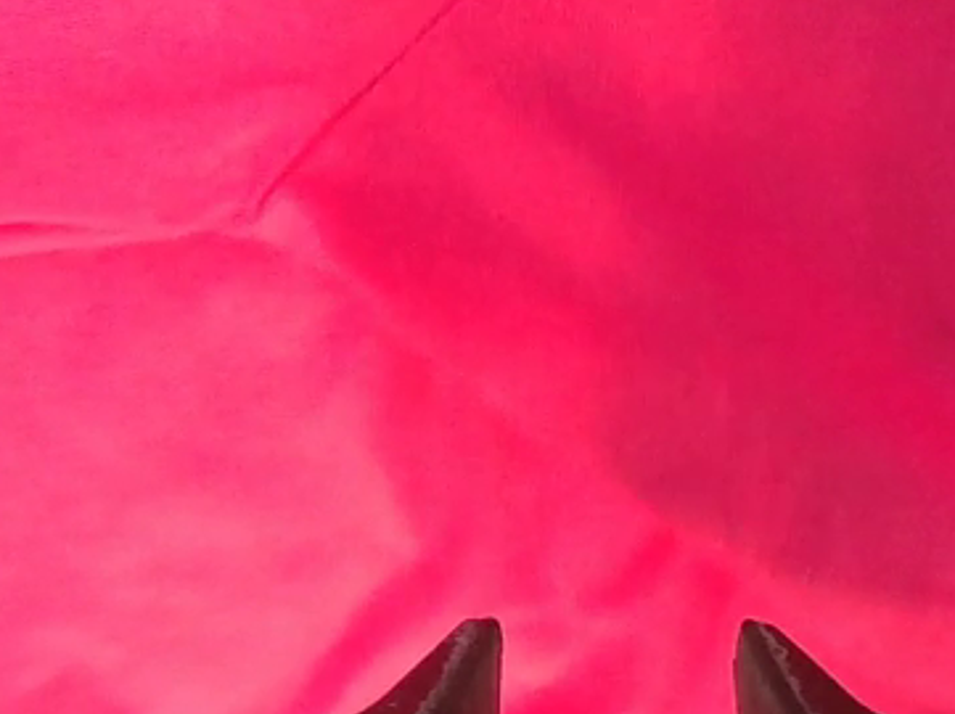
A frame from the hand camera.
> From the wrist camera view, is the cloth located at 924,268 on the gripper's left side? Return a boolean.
false
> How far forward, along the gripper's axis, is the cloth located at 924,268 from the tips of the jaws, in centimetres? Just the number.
4.4
